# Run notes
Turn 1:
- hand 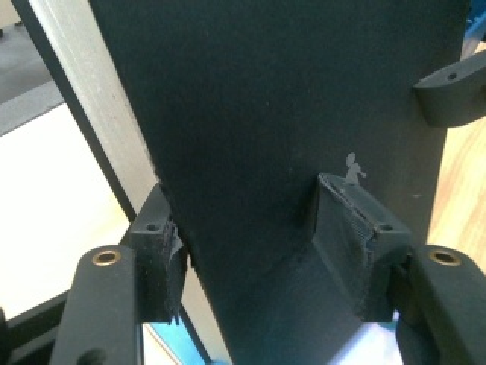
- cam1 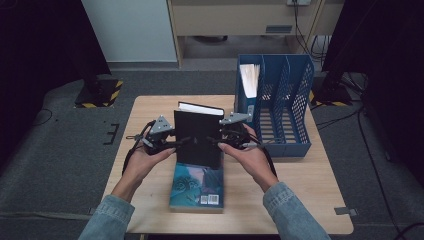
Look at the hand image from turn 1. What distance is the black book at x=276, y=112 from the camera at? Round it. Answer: ~3 inches
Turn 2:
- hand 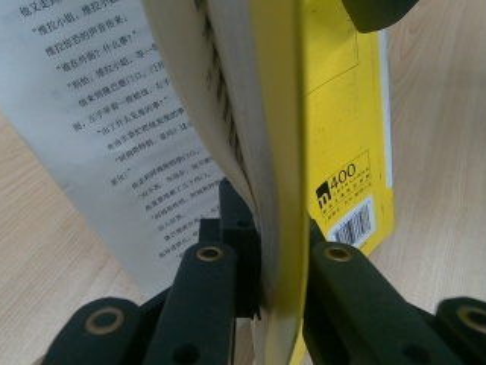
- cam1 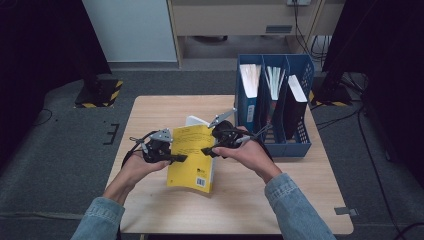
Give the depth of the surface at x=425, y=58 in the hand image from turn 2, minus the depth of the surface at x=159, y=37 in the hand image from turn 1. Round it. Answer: 12 inches
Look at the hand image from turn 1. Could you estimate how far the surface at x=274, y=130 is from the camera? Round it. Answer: ~3 inches
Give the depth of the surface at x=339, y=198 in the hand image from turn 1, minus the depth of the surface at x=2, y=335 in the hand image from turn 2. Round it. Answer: -3 inches
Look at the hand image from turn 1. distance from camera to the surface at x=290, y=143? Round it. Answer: ~4 inches
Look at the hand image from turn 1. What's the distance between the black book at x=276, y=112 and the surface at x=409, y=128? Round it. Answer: ~4 inches
